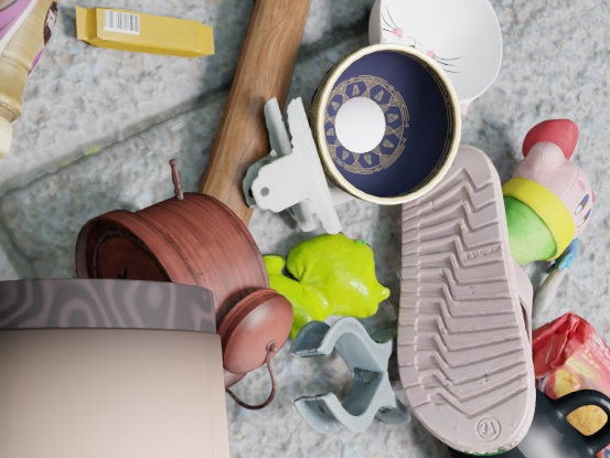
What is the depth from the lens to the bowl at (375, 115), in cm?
73.7
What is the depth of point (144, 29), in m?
0.70
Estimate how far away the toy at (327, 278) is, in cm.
72.7
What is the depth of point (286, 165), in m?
0.67
